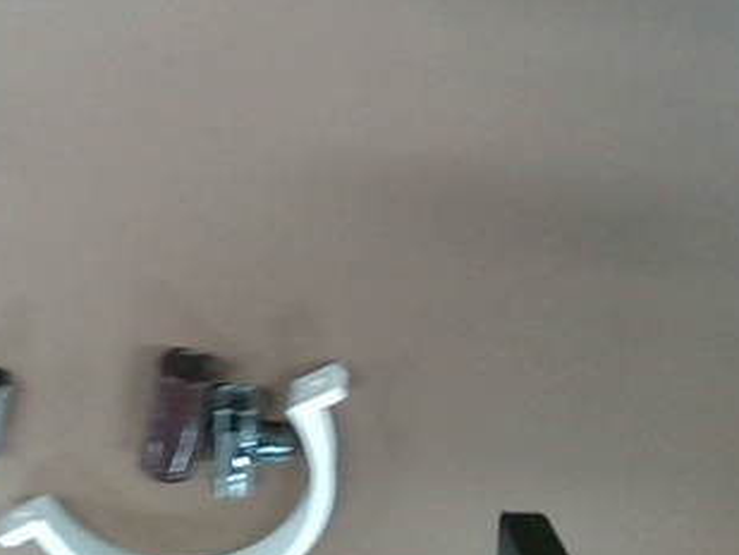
which one closer to camera, pixel column 80, row 525 or pixel column 312, row 173?
Answer:
Pixel column 312, row 173
Of pixel column 505, row 367 and pixel column 106, row 63, which one is farther from the camera?
Answer:
Pixel column 505, row 367
need distance pixel column 505, row 367 to pixel column 312, row 173
Answer in centimeters. Round it.
Answer:
14 cm
